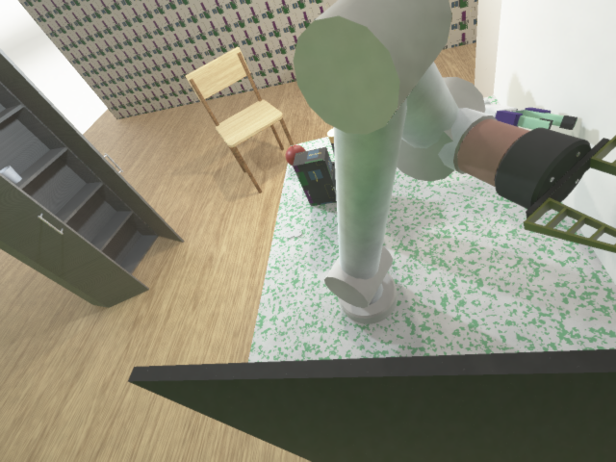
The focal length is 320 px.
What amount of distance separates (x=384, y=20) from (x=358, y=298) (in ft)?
1.574

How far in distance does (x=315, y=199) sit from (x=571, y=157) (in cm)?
70.3

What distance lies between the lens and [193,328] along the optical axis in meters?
1.817

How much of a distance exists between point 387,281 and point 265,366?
38.7 centimetres

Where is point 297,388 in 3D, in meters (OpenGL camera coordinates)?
(-0.013, -0.196, -0.397)

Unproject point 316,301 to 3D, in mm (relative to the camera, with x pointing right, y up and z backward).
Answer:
(20, -170, -765)

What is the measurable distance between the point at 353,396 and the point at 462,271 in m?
0.420

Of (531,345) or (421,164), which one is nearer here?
(421,164)

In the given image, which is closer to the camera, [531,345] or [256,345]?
[531,345]

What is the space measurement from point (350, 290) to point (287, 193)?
552mm

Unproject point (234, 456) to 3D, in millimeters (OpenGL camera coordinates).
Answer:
(-303, -930, -1314)

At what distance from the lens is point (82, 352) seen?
6.492ft

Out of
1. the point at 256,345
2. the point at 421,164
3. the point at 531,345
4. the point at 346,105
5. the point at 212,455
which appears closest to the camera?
the point at 346,105

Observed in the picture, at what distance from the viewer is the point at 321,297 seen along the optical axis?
2.516 feet

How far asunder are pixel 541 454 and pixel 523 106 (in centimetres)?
80.7

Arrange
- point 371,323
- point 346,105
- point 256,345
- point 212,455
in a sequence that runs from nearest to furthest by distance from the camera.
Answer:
point 346,105, point 371,323, point 256,345, point 212,455

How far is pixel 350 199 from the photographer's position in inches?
16.13

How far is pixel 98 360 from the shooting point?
189.4cm

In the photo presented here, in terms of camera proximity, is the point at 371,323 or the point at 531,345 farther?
the point at 371,323

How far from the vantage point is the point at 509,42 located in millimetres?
873

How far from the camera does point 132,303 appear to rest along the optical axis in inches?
83.56

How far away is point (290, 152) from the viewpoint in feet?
3.654

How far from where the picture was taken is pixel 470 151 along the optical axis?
377mm
